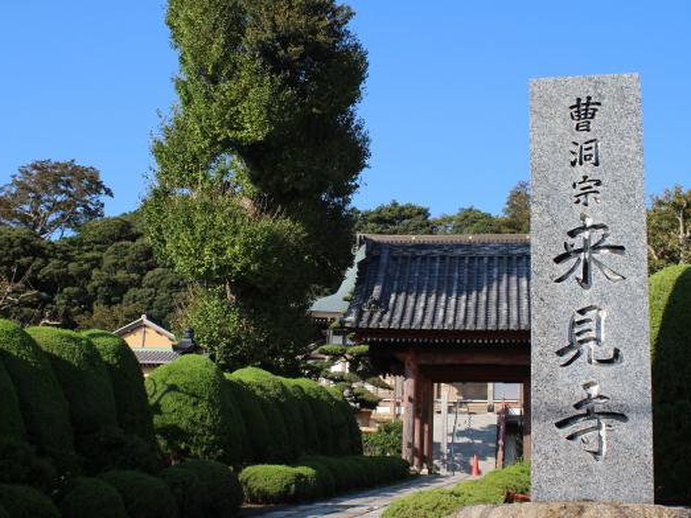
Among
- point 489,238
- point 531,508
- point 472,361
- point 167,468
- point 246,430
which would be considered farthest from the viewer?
point 489,238

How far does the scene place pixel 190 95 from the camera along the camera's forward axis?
2038 centimetres

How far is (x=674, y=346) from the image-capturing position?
730cm

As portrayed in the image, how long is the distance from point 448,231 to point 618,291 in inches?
2033

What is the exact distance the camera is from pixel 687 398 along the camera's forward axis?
7.24 metres

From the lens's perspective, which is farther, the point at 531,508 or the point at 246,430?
the point at 246,430

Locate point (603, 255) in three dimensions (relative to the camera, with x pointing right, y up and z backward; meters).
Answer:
(2.12, 0.03, -7.06)

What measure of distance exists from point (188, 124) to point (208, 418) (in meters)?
10.2

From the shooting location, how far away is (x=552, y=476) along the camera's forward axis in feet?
22.4

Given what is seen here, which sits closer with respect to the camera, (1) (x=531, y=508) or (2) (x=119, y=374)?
(1) (x=531, y=508)

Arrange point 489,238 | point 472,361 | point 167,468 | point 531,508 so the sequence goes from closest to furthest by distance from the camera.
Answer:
point 531,508 < point 167,468 < point 472,361 < point 489,238

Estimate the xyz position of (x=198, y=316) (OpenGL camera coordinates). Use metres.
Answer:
(-3.34, -1.31, -19.44)

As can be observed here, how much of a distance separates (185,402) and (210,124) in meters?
9.57

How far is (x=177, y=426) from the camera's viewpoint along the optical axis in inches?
450

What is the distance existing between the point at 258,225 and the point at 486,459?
16.4m

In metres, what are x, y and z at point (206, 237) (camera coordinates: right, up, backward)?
(-3.06, 0.48, -18.82)

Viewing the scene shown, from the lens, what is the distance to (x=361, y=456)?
57.5ft

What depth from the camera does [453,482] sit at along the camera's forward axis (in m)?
17.1

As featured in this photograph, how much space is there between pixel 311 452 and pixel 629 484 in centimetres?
948

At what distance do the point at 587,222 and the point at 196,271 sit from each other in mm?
12957

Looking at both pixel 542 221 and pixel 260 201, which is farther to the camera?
pixel 260 201

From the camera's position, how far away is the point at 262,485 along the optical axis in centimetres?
1146

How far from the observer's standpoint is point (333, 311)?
126ft
